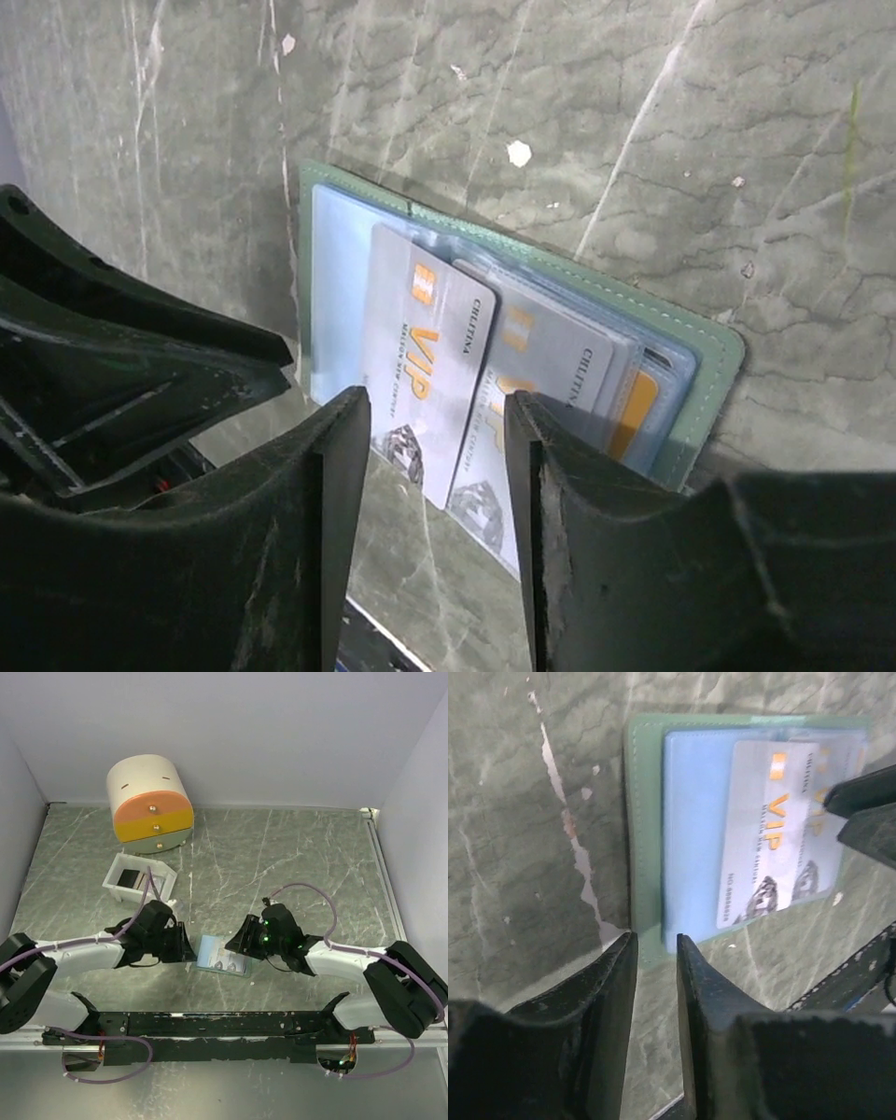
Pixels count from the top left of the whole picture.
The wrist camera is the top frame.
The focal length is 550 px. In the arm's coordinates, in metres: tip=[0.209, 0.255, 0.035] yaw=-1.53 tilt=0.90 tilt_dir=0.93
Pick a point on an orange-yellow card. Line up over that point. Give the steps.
Orange-yellow card: at (637, 406)
Going straight down, the gripper lands at: (487, 376)
Offset right in the image ~ 0.043 m
Offset up in the image ~ 0.004 m
Image right, in the arm's axes = (cos(yaw), sin(yaw)) = (cos(-1.53), sin(-1.53)) = (0.041, -0.999)
Image up, in the arm's axes = (-sin(yaw), cos(yaw)) = (0.999, 0.041)
Move = offset right * image right + offset up * image up = 0.043 * (0.041, -0.999) + 0.004 * (0.999, 0.041) = (0.006, -0.043) m
New position = tip + move = (0.209, 0.255) + (0.006, -0.043) = (0.215, 0.212) m
Distance to move = sqrt(0.006**2 + (-0.043)**2) = 0.043 m
Lined up before moving (within 0.02 m)? 0.043 >= 0.02, so no
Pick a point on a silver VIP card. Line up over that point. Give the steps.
Silver VIP card: at (427, 350)
Going straight down, the gripper lands at: (487, 376)
Offset right in the image ~ -0.025 m
Offset up in the image ~ 0.001 m
Image right, in the arm's axes = (cos(yaw), sin(yaw)) = (cos(-1.53), sin(-1.53)) = (0.041, -0.999)
Image up, in the arm's axes = (-sin(yaw), cos(yaw)) = (0.999, 0.041)
Move = offset right * image right + offset up * image up = -0.025 * (0.041, -0.999) + 0.001 * (0.999, 0.041) = (0.000, 0.025) m
New position = tip + move = (0.209, 0.255) + (0.000, 0.025) = (0.209, 0.280) m
Distance to move = sqrt(0.000**2 + 0.025**2) = 0.025 m
Lined up before moving (within 0.02 m)? 0.025 >= 0.02, so no
